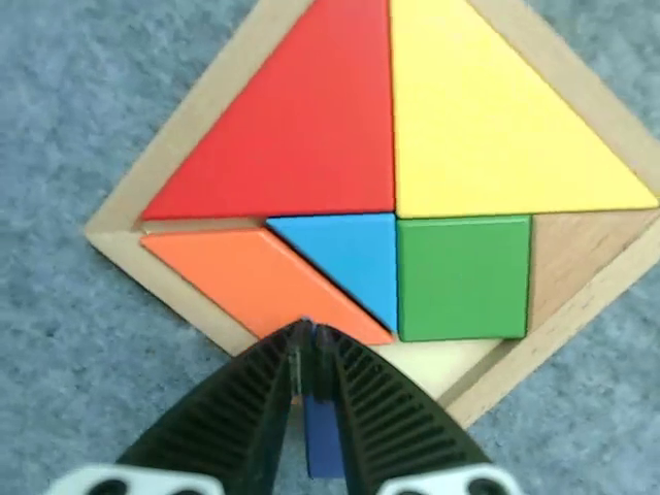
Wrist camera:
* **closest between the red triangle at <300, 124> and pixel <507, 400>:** The red triangle at <300, 124>
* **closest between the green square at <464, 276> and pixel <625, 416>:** The green square at <464, 276>
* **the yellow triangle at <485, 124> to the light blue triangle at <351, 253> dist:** 4.7 cm
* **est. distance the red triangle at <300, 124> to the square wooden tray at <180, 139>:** 3.1 cm
